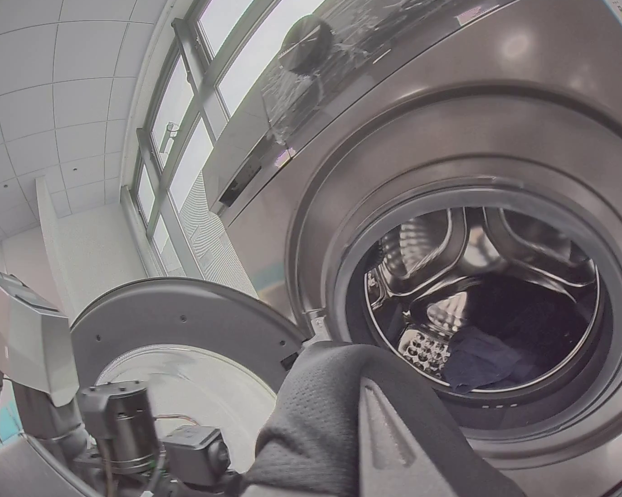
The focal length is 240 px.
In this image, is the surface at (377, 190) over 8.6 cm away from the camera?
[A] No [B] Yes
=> [B]
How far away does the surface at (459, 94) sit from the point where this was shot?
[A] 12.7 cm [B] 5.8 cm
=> [A]
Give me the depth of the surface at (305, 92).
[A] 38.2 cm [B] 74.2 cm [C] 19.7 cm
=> [C]
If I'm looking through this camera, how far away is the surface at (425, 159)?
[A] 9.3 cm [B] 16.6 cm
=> [B]
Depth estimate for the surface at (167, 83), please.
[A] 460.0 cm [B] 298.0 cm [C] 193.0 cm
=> [C]
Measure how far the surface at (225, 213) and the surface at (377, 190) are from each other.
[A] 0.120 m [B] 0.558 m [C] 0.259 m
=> [C]
